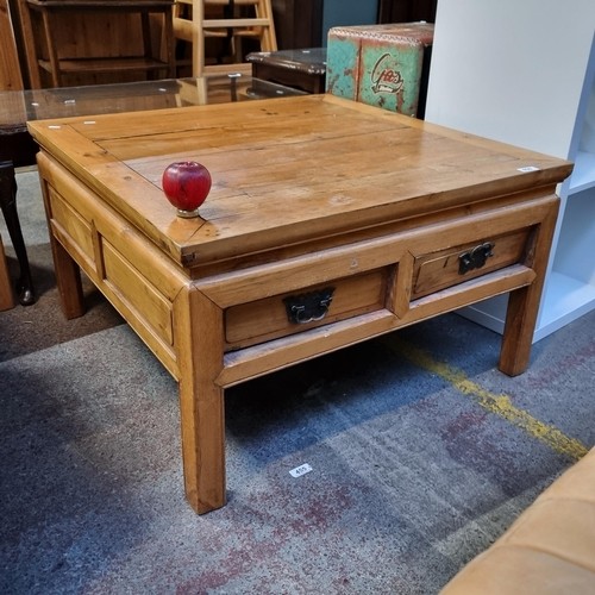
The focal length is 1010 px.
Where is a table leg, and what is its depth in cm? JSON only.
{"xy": [200, 398], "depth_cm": 172.1}
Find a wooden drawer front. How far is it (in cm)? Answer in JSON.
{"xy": [277, 314], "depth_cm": 176.8}
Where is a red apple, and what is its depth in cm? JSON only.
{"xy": [186, 186], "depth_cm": 163.5}
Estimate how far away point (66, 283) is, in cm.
244.8
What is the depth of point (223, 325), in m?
1.704
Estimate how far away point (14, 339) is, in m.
2.394
